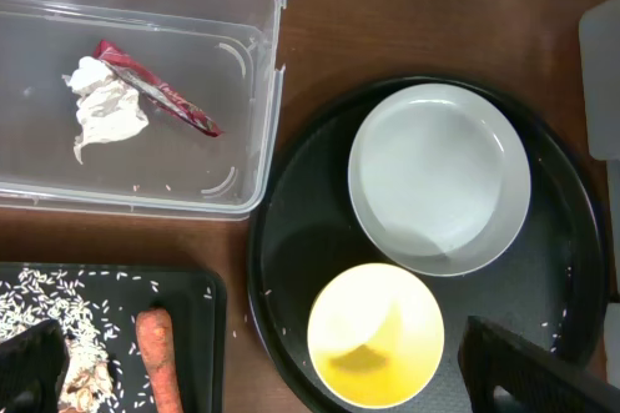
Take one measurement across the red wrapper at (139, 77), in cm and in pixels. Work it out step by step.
True span ≈ 13.2 cm
Opposite edges: (97, 46), (217, 135)
Span in pixels = sqrt((217 - 97)^2 + (135 - 46)^2) = 149 px
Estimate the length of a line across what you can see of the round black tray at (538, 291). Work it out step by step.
True span ≈ 35.8 cm
Opposite edges: (250, 246), (604, 249)
Span in pixels = sqrt((604 - 250)^2 + (249 - 246)^2) = 354 px
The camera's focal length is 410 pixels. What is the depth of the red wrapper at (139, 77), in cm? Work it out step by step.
Distance from the camera = focal length * true span / span in pixels = 410 * 13.2 / 149 = 36.3 cm
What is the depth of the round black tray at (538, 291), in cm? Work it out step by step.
Distance from the camera = focal length * true span / span in pixels = 410 * 35.8 / 354 = 41.5 cm
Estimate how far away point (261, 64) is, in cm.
38.8
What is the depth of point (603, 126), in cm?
42.2
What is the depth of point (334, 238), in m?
0.39
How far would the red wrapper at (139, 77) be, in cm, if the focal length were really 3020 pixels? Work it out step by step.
Distance from the camera = focal length * true span / span in pixels = 3020 * 13.2 / 149 = 267.5 cm
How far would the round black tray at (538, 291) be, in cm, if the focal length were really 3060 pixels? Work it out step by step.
Distance from the camera = focal length * true span / span in pixels = 3060 * 35.8 / 354 = 309.5 cm
